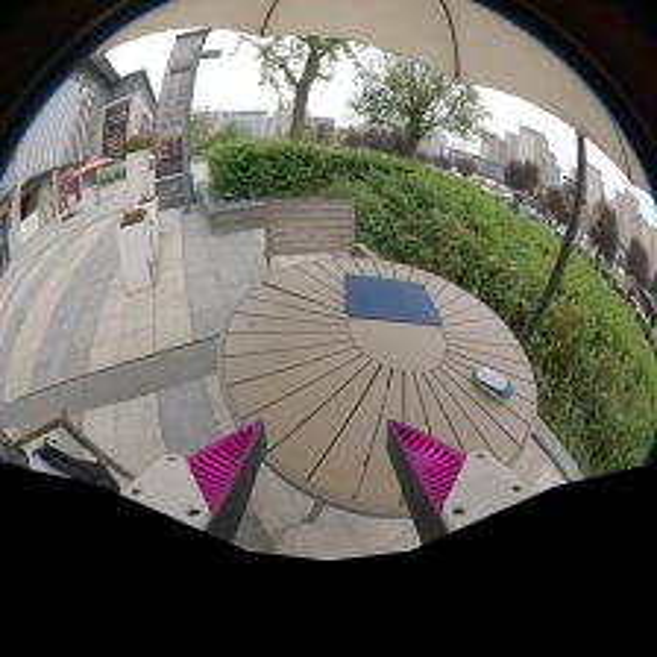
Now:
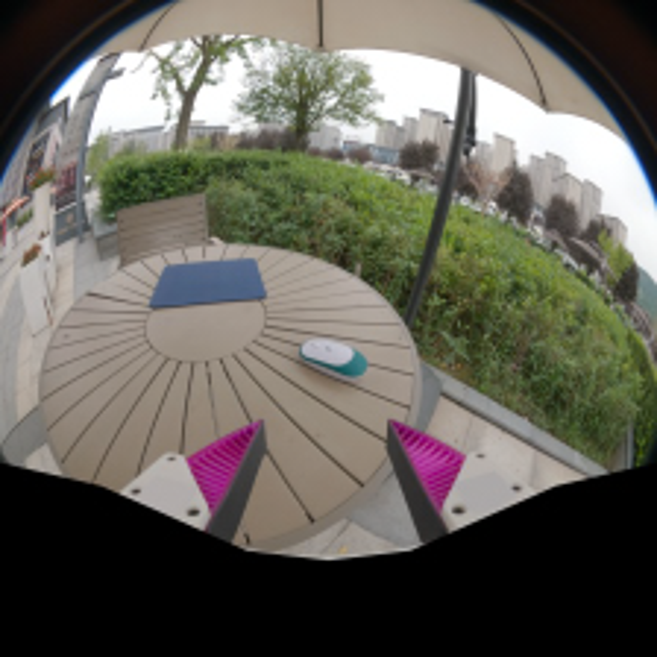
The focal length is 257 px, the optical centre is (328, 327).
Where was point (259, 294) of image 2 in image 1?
[436, 321]
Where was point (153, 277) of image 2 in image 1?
[336, 282]
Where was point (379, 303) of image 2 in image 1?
[514, 343]
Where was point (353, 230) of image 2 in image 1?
[473, 254]
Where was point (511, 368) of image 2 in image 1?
[578, 412]
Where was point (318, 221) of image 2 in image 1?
[442, 239]
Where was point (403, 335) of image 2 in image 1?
[528, 373]
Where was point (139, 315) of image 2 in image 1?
[337, 319]
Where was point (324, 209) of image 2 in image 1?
[448, 228]
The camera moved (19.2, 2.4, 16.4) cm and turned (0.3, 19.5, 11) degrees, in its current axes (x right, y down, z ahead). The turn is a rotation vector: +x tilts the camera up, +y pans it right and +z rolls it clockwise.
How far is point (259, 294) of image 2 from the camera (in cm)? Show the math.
In image 1: (436, 321)
Lens distortion: too large to triangulate
Depth: about 51.8 cm
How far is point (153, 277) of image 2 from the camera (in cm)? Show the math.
In image 1: (336, 282)
Lens distortion: too large to triangulate
Depth: about 52.2 cm
